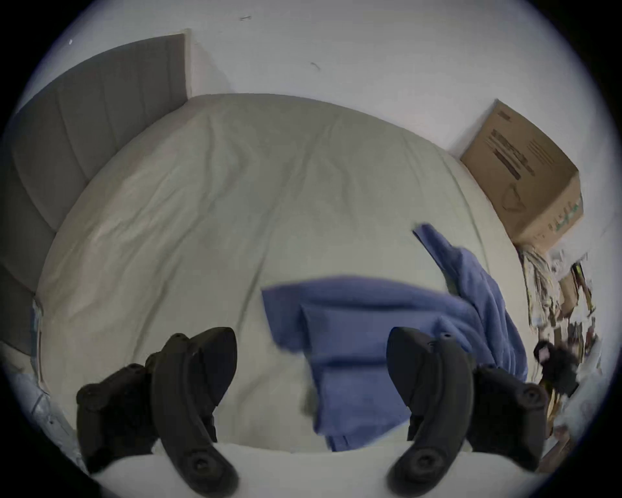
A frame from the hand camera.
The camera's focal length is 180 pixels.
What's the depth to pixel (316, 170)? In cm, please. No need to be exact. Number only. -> 32
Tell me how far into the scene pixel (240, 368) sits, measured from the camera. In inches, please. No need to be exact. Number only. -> 6
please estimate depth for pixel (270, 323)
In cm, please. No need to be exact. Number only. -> 18
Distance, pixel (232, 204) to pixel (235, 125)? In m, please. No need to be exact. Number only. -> 0.31
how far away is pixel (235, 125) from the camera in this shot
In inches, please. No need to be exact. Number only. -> 15
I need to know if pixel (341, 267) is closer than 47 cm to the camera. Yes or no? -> yes
